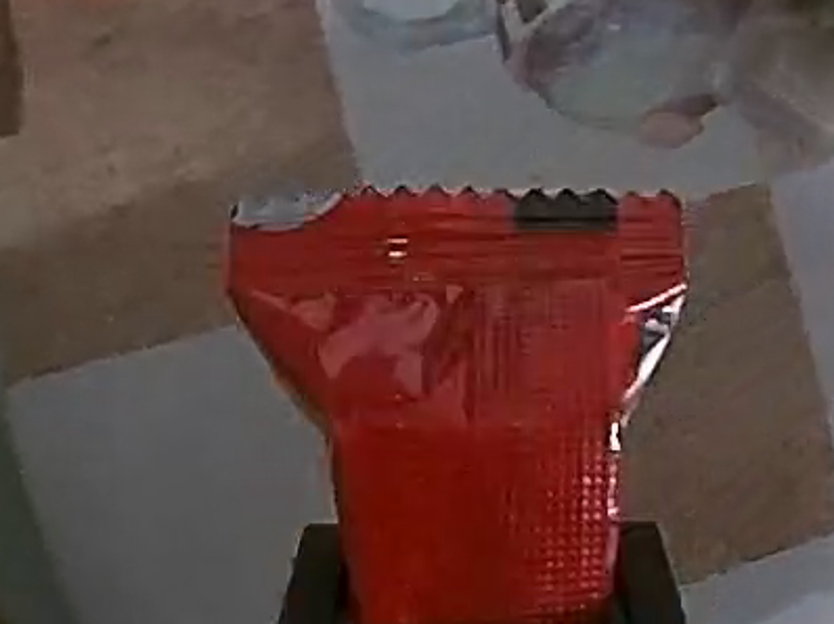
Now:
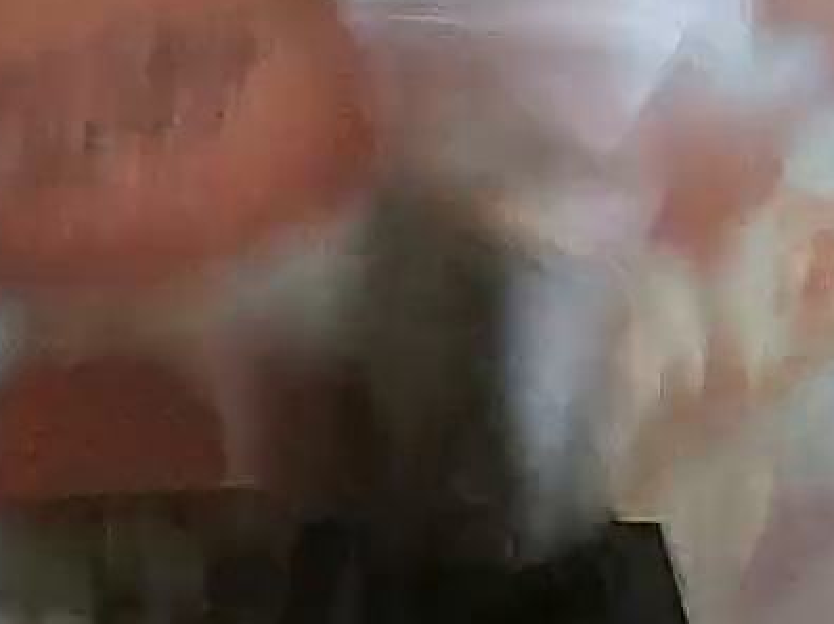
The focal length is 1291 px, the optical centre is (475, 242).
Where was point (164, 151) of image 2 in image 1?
out of view
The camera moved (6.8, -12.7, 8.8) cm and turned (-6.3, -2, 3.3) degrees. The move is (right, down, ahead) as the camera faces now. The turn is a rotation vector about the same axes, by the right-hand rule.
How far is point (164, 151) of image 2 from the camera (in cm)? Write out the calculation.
In image 1: out of view, so can't triangulate
Depth: about 13.5 cm
